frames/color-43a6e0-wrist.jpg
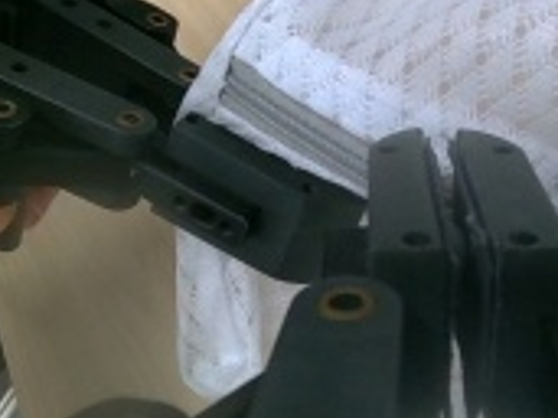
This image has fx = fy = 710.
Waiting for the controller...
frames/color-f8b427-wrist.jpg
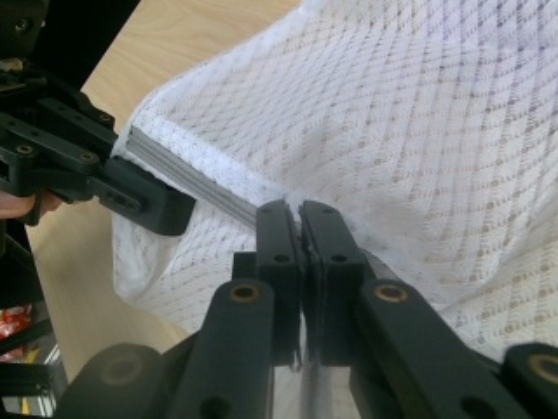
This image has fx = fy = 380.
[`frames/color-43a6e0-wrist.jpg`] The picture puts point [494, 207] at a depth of eight centimetres.
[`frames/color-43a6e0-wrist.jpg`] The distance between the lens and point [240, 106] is twelve centimetres.
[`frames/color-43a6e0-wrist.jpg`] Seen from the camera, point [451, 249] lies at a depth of eight centimetres.
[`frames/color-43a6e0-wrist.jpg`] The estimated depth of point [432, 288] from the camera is seven centimetres.
